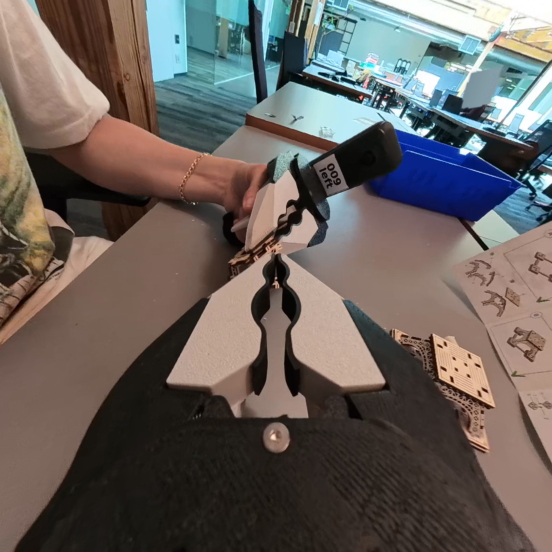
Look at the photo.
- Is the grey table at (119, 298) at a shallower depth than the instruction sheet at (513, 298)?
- yes
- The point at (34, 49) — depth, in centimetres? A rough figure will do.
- about 23 centimetres
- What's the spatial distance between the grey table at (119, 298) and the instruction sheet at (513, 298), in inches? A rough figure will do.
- about 17 inches
